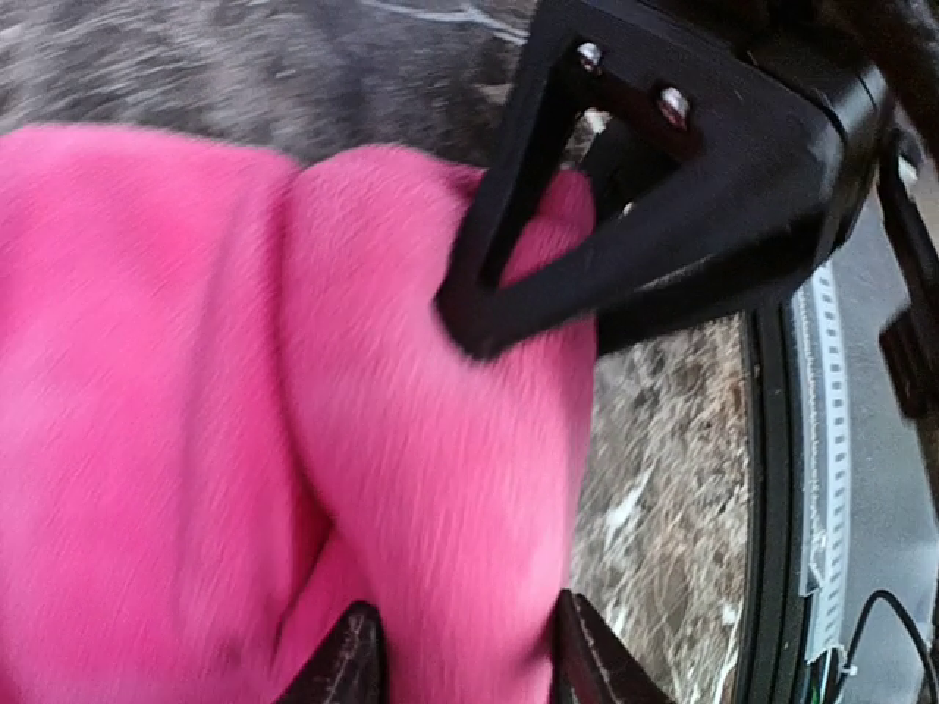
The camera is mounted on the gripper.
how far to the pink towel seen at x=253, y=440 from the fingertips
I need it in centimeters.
5.9 cm.
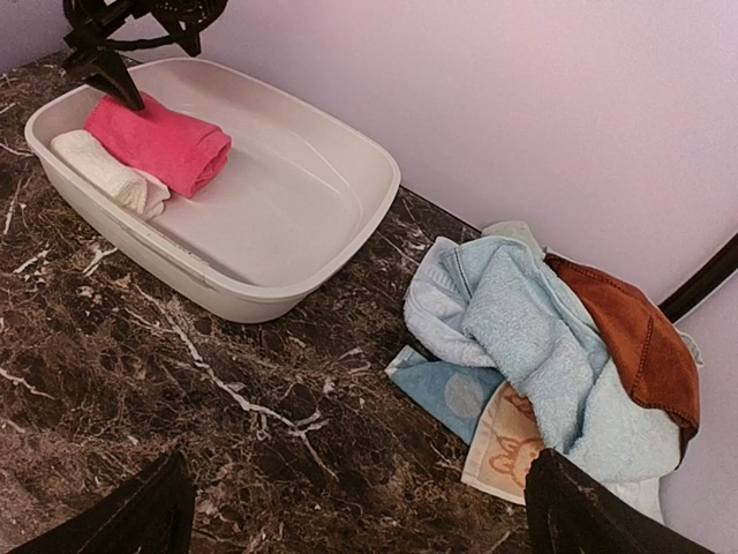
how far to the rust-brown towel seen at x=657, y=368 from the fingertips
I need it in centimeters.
33.3 cm.
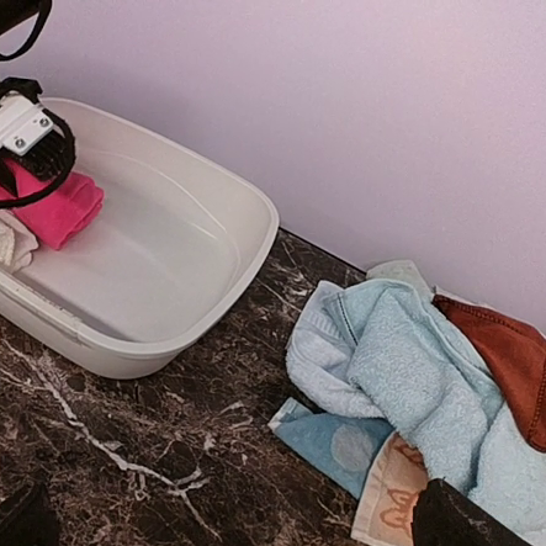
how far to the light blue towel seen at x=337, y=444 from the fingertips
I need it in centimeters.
26.5 cm.
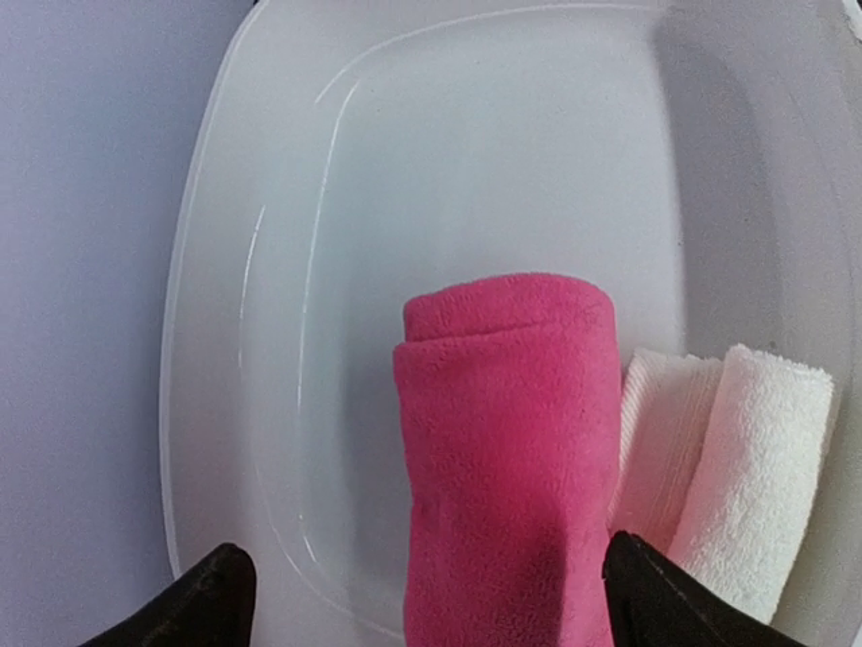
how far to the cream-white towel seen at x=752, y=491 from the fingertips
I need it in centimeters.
9.8 cm.
